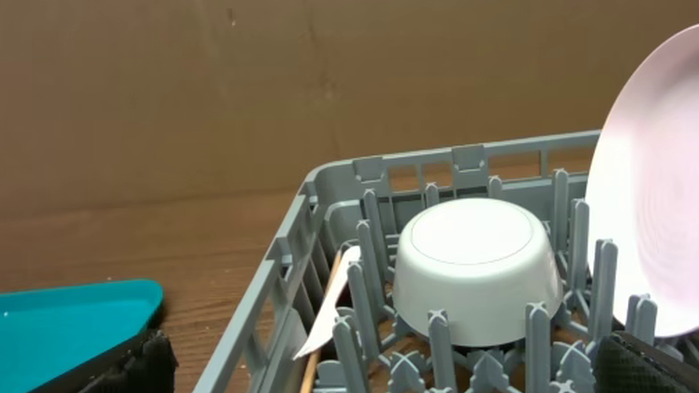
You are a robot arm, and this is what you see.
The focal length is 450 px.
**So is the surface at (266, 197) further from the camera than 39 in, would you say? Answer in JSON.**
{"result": false}

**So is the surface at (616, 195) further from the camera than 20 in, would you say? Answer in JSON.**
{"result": false}

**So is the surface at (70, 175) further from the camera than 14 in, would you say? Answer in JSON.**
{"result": true}

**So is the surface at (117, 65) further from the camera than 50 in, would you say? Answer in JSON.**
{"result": false}

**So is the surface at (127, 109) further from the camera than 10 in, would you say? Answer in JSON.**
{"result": true}

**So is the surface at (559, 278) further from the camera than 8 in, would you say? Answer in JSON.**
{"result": true}

